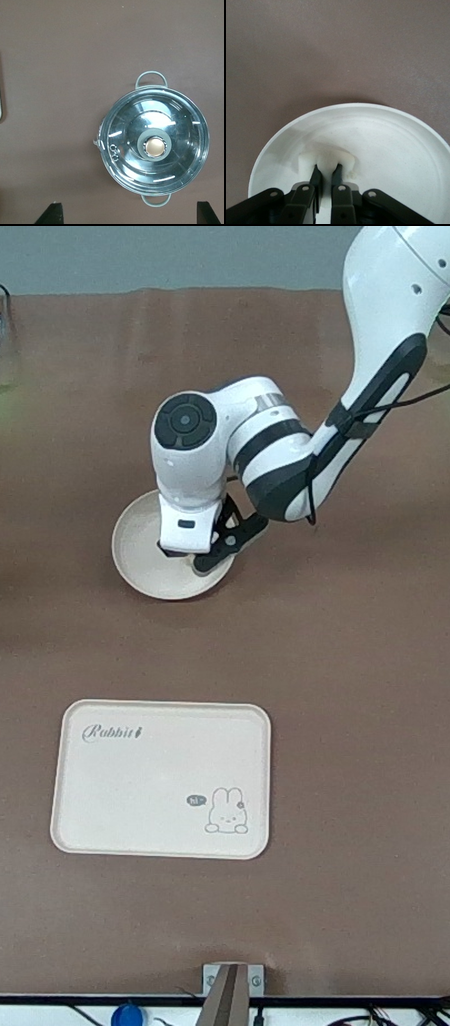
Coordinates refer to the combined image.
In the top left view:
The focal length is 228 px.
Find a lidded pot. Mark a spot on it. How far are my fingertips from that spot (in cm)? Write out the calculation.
Where the fingertips would meet: pixel (130, 206), depth ≈ 16.4 cm
Lidded pot: pixel (156, 146), depth ≈ 44.7 cm
Forward = object depth - fingertip depth = 44.7 - 16.4 = 28.3 cm
Right of the fingertips ≈ 3.3 cm
Down from the fingertips ≈ -1.4 cm
Total distance = √(forward² + right² + down²) = √(28.3² + 3.3² + (-1.4)²) = 28.5 cm
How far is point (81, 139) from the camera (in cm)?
62.9
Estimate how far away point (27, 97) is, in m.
0.618
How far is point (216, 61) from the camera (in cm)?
61.5
